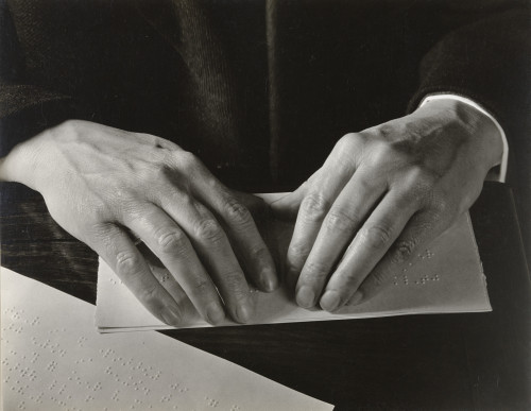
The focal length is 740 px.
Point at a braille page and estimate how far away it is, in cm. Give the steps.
Location: (403, 293)
Opposite edges: (97, 309), (482, 274)
Span in pixels = sqrt((482 - 97)^2 + (309 - 274)^2) = 387 px
True span: about 22.0 cm
Depth = focal length * true span / span in pixels = 740 * 22.0 / 387 = 42.1 cm
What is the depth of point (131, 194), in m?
0.42
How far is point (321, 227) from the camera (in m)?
0.41
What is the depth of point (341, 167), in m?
0.42
